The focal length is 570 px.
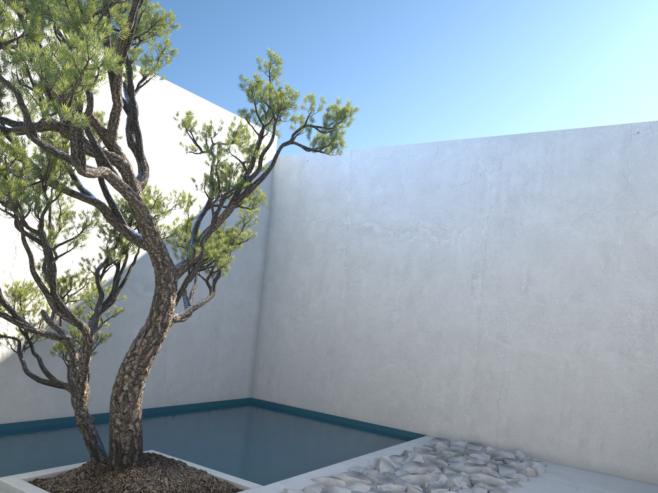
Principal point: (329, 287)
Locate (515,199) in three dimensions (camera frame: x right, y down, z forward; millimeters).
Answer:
(1627, -765, 4954)

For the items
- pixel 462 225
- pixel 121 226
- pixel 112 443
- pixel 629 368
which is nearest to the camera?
pixel 112 443

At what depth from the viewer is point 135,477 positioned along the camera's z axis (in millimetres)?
2935

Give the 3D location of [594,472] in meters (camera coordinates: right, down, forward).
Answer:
(2.05, 1.43, 4.39)

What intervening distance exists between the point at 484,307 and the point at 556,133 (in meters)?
1.60

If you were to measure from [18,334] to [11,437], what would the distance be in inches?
30.1

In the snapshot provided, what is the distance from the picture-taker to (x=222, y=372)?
5.99 meters

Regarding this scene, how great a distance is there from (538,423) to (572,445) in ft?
0.97

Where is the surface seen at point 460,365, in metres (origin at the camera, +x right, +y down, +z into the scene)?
(1.18, 0.70, 5.09)

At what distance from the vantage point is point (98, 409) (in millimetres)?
4782

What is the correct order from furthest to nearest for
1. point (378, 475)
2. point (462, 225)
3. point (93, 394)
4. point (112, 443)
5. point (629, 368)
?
1. point (462, 225)
2. point (93, 394)
3. point (629, 368)
4. point (378, 475)
5. point (112, 443)

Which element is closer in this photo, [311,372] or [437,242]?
[437,242]

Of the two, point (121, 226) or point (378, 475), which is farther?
point (378, 475)

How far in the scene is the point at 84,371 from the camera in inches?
127

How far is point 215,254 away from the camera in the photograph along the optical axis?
330cm

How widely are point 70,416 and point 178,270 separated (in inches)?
86.5

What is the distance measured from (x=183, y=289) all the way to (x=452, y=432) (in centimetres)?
299

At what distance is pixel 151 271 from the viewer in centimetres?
516

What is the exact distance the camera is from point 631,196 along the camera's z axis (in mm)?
4454

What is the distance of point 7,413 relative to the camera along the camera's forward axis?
13.6ft

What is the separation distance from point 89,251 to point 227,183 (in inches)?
78.1

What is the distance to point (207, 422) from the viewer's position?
507 cm

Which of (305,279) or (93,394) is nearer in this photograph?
(93,394)
